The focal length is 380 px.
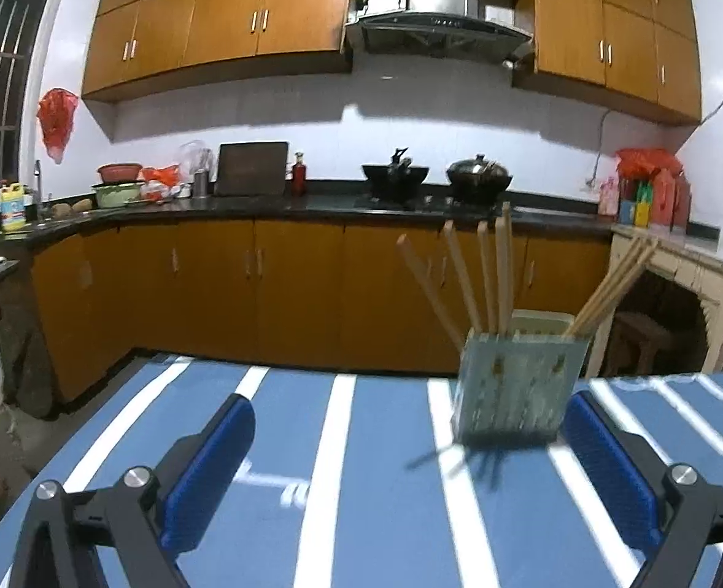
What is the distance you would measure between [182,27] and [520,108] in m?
1.91

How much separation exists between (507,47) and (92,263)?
2.20m

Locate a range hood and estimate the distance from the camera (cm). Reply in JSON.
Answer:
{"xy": [440, 25], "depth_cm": 132.8}

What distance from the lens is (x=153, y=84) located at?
169.9cm

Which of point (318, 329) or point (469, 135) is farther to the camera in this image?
point (469, 135)

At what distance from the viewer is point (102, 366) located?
4.879 ft

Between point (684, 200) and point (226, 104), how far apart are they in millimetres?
2704

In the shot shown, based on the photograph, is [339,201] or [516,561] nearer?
[516,561]

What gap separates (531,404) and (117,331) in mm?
1905

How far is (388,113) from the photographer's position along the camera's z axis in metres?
1.87

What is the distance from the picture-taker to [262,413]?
450 millimetres

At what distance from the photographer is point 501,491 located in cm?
32.3

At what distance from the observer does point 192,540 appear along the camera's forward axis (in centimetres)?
7.0

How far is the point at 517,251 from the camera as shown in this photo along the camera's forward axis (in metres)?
1.47

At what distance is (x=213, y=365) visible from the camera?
55.1 cm

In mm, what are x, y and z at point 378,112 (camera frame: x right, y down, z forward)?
(72, -981, 1869)

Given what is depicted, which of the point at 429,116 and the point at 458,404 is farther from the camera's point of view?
the point at 429,116

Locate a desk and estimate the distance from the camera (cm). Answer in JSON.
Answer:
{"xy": [388, 507], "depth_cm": 31.4}

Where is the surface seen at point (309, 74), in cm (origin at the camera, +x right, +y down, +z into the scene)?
(-32.3, -121.0, 183.3)
